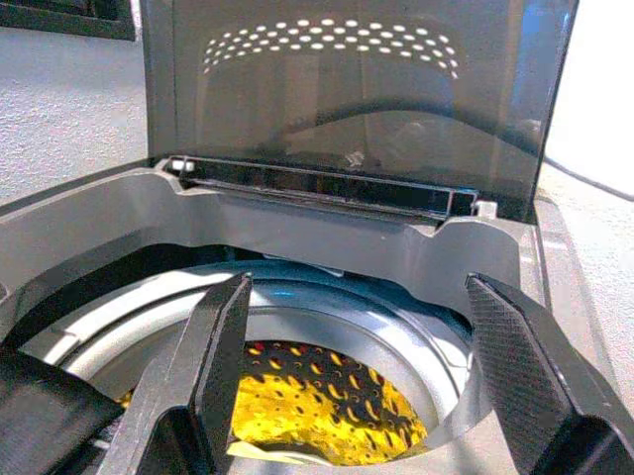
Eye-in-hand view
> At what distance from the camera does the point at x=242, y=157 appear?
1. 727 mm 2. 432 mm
2
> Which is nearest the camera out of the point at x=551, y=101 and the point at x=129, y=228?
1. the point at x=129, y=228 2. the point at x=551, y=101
2
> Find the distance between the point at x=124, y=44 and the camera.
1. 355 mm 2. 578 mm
2
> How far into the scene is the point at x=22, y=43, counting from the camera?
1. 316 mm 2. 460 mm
2
